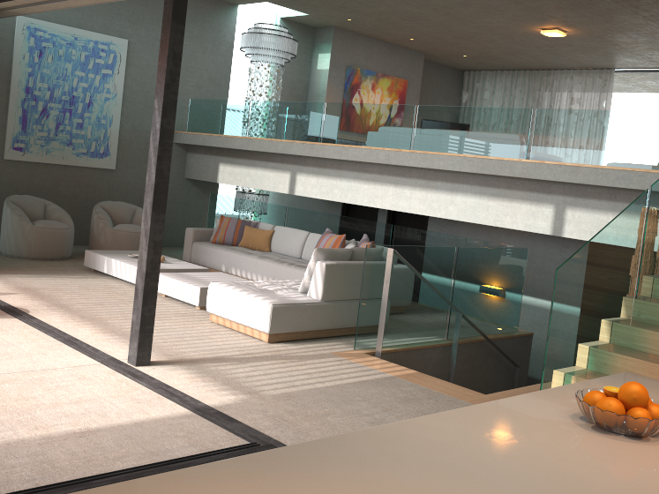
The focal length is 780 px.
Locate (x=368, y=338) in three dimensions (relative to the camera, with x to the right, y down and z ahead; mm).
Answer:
(365, 851, 7317)

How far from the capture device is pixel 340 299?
7.59m

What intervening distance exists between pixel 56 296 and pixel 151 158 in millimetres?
3015

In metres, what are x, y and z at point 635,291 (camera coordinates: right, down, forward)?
(2.67, 0.39, 6.72)

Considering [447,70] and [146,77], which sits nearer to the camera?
[146,77]

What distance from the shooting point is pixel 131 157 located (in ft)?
41.5

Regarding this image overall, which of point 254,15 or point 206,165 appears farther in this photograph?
point 254,15

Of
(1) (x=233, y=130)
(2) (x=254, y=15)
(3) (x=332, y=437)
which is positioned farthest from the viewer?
(2) (x=254, y=15)

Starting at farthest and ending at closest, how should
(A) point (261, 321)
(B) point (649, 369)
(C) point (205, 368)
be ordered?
(A) point (261, 321)
(C) point (205, 368)
(B) point (649, 369)

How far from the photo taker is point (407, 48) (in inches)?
627

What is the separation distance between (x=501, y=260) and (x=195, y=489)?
23.9ft

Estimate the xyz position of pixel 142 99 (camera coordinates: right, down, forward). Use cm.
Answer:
(-302, -239, 1262)

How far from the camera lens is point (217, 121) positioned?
41.3 ft

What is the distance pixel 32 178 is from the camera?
38.1ft

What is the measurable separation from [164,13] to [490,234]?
6.36 m

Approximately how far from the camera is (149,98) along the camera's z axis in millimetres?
12704

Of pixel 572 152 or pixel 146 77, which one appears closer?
pixel 572 152

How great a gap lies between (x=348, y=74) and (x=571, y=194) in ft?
25.0

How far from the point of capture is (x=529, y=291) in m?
10.3

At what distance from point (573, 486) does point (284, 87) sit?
43.2ft

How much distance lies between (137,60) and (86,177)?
6.70 ft

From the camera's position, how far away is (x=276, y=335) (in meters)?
7.13

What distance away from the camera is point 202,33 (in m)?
13.2
